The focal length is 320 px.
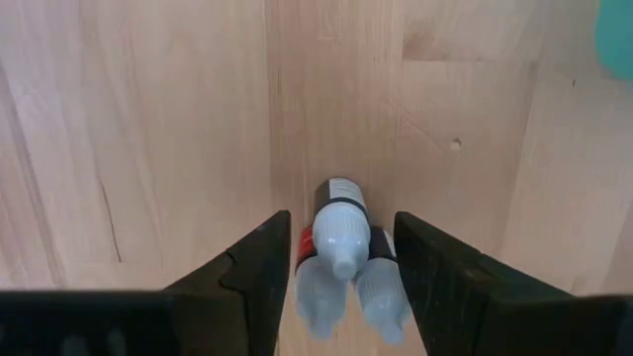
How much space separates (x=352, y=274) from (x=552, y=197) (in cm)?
8.9

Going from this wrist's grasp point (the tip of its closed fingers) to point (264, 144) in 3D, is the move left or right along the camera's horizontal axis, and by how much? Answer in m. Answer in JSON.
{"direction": "left", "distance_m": 0.029}

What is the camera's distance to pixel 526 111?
11.1 centimetres

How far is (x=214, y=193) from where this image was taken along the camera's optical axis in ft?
0.400

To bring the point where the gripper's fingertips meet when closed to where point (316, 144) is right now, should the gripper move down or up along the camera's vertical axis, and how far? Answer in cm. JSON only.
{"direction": "up", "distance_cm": 3.1}

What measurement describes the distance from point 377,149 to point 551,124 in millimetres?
62

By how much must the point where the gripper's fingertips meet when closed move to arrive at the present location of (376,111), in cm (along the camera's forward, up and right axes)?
(0.2, 4.2, 1.0)

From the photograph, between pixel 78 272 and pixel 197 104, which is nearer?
pixel 197 104

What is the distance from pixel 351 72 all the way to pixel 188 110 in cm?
5.8

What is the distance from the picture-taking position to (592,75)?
0.350ft

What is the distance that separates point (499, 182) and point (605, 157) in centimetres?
3.8

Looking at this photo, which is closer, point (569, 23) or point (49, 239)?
point (569, 23)

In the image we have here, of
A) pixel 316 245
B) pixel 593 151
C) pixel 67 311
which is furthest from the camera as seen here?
pixel 593 151

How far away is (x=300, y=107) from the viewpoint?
11.2cm

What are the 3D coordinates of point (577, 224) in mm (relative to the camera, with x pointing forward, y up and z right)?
(124, -18, 102)

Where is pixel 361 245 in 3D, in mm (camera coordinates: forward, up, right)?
(88, -18, 12)

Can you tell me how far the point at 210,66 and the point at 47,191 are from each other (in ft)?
0.266

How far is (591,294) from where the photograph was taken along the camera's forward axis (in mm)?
134

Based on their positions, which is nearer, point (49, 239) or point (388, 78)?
point (388, 78)

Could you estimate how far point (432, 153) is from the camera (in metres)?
0.116

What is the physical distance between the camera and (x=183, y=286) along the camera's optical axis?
2.37 inches

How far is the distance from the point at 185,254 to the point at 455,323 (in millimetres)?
104

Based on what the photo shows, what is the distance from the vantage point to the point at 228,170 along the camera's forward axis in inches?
4.69

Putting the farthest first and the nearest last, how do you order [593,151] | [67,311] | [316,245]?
[593,151]
[316,245]
[67,311]

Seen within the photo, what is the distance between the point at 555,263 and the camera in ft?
0.425

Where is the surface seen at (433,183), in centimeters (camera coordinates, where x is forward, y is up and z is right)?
(12.0, -0.2, 4.4)

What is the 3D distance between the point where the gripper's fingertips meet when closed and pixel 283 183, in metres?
0.031
